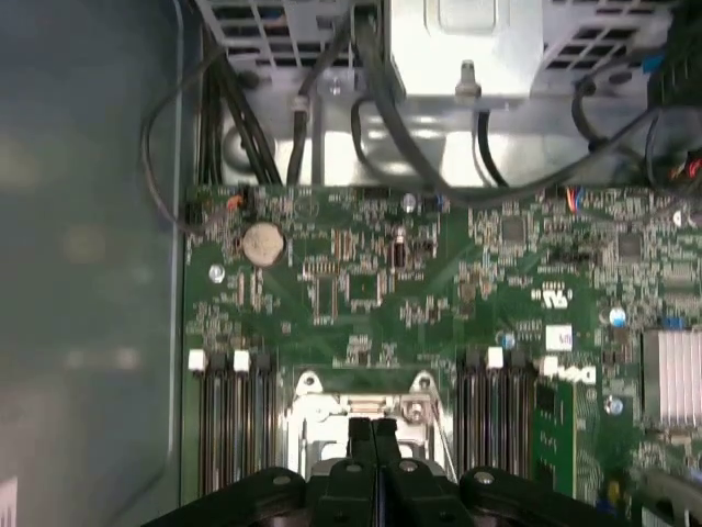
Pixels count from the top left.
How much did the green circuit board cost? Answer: Can't tell from the photo.
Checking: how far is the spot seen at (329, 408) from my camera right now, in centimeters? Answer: 20.6
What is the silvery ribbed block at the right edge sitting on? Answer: It is sitting on the green circuit board.
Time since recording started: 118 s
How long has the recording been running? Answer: 118 seconds.
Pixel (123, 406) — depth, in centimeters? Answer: 16.4
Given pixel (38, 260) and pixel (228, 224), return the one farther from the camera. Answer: pixel (228, 224)
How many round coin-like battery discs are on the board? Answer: One.
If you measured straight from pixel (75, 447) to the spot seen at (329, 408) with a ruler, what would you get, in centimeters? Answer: 10.5
